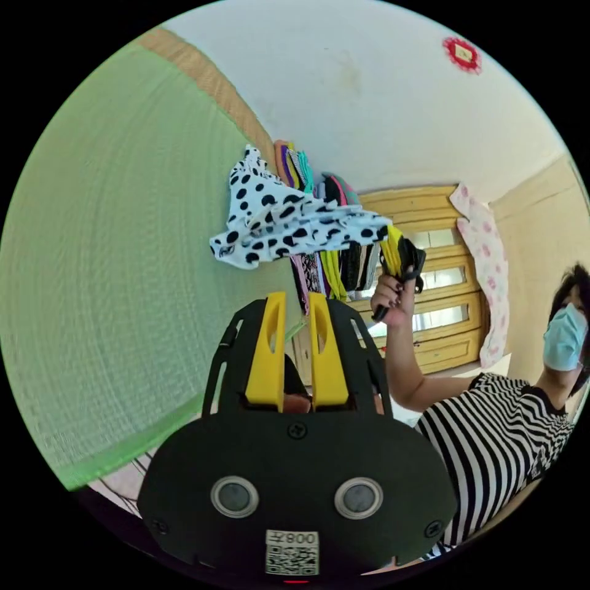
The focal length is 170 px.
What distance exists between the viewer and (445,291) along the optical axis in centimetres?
152.6

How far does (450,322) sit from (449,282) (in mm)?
472

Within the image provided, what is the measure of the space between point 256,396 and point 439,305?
219.1cm

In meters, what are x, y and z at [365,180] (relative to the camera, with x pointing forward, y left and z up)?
(1.427, -0.686, 1.220)

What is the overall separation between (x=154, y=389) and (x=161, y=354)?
0.173 feet

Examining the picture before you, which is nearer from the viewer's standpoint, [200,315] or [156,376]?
[156,376]

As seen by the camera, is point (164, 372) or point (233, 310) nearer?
point (164, 372)

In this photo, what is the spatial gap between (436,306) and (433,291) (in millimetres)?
184

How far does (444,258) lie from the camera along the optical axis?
147.7 cm

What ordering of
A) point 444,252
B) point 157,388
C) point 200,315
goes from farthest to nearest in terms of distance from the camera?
point 444,252, point 200,315, point 157,388

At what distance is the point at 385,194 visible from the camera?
5.170ft

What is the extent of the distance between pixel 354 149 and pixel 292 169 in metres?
0.616

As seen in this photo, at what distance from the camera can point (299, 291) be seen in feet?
2.952

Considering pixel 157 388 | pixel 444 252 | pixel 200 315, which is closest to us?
pixel 157 388

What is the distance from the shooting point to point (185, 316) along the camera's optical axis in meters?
0.258

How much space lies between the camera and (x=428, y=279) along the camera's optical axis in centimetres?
158.6

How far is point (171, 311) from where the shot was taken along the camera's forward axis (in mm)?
233

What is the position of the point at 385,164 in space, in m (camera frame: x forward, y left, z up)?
(1.158, -0.792, 1.236)

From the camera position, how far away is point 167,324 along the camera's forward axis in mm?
221

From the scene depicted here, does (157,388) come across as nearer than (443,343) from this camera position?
Yes

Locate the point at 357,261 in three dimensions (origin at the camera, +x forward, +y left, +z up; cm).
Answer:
(137.5, -49.9, 33.2)

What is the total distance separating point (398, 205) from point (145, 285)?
7.047ft

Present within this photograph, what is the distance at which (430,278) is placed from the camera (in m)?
1.575
